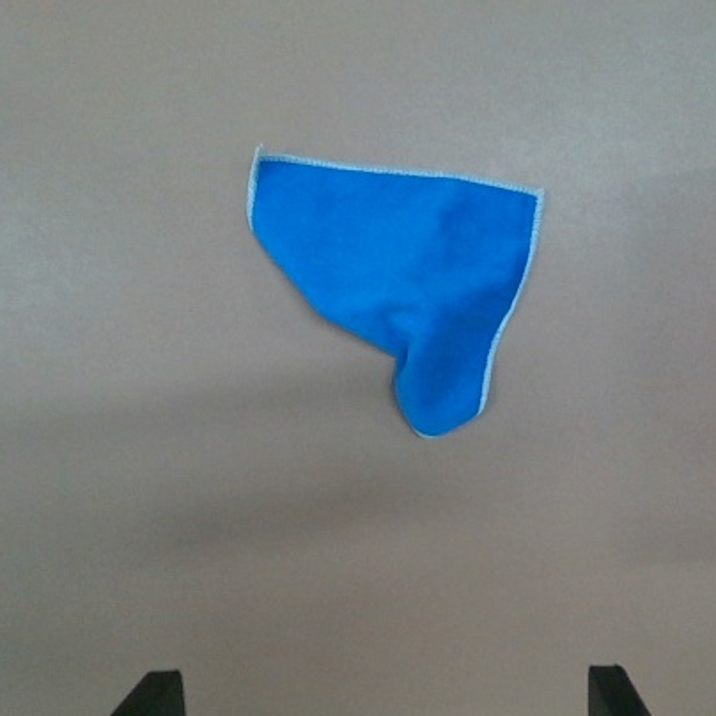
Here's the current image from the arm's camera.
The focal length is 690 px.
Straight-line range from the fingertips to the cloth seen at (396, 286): forty-four centimetres.
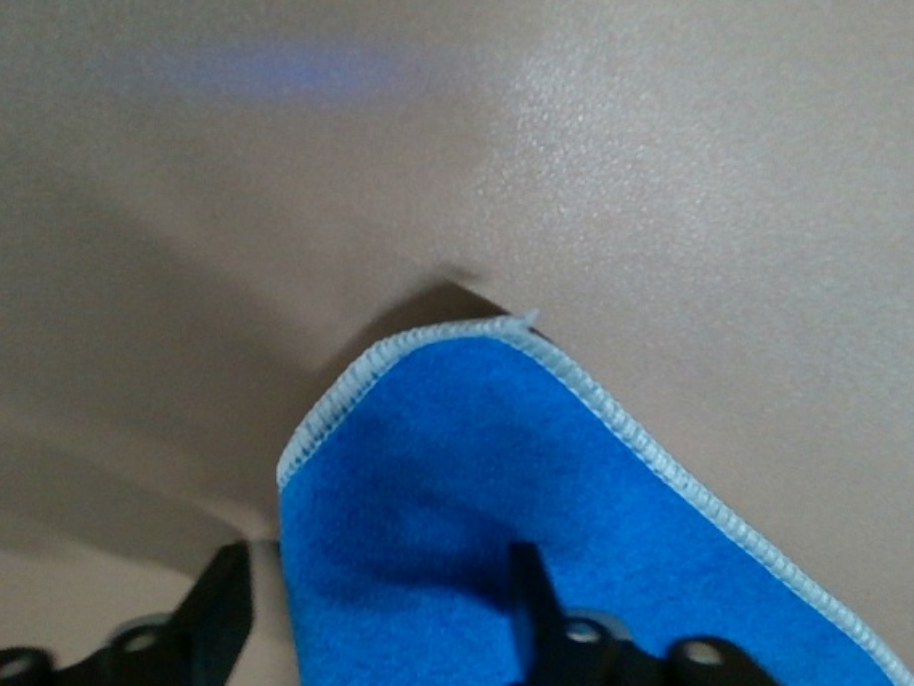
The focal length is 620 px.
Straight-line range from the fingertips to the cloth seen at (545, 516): five centimetres.
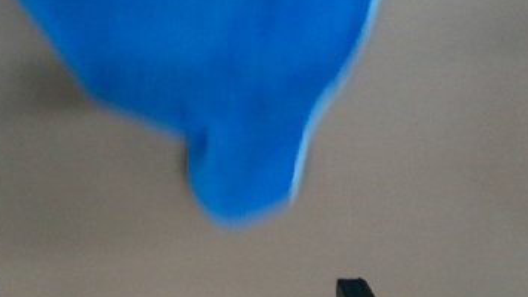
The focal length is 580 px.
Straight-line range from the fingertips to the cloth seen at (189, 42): twenty-two centimetres.
